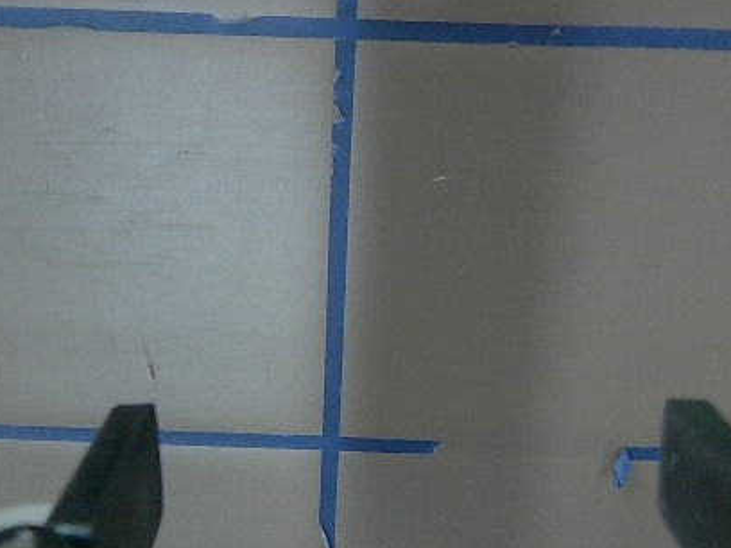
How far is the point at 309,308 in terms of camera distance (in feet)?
1.49

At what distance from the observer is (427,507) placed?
51.0 cm

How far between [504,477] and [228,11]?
11.98 inches

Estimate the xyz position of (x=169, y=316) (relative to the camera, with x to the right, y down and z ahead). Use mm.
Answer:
(-106, 23, 453)

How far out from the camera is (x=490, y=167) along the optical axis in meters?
0.42

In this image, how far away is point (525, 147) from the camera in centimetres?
41.8

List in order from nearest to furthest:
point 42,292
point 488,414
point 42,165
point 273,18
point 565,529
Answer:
point 273,18
point 42,165
point 42,292
point 488,414
point 565,529

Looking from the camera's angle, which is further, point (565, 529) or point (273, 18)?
point (565, 529)

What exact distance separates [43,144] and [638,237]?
0.31 metres

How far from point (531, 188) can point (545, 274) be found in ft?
0.16

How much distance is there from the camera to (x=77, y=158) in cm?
41.7

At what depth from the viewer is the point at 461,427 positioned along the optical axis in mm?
486

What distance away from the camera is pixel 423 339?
1.517 ft

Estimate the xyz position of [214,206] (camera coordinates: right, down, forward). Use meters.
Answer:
(-0.078, -0.035, 0.428)

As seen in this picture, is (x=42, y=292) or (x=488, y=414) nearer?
(x=42, y=292)

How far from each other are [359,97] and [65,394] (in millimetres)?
236

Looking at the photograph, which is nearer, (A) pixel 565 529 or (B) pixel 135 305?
(B) pixel 135 305

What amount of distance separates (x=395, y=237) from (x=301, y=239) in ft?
0.16

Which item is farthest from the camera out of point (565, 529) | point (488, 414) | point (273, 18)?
point (565, 529)

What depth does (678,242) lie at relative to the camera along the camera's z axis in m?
0.44

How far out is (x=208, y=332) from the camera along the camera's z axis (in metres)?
0.46

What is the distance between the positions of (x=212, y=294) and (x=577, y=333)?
19.9 centimetres

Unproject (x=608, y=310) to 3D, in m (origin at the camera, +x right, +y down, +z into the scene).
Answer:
(0.130, 0.019, 0.455)
